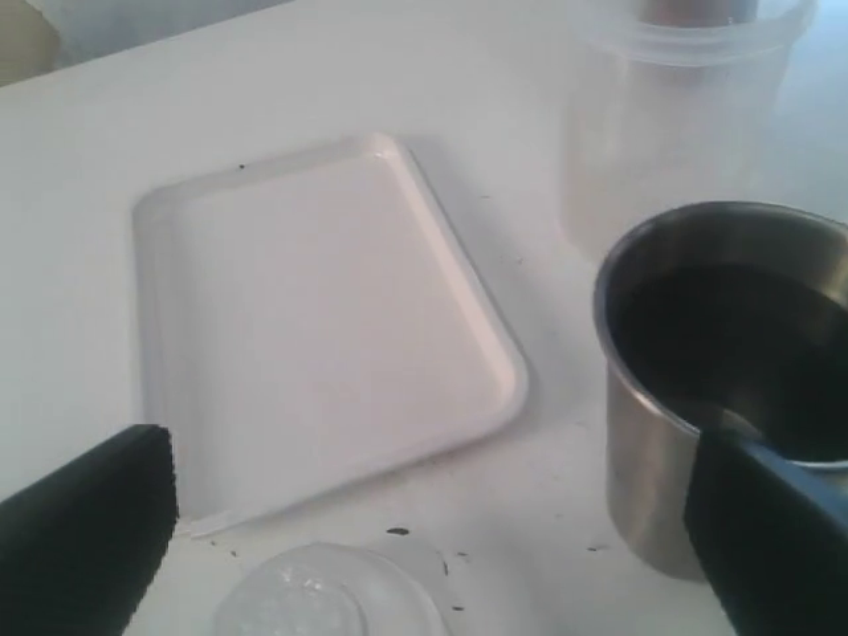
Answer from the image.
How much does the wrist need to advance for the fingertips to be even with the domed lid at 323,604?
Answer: About 6.6 centimeters.
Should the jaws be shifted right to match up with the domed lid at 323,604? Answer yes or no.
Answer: No.
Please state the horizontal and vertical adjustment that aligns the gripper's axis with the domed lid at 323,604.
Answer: 3.4 centimeters left, then 10.2 centimeters down.
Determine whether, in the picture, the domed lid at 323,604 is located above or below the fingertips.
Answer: Below.
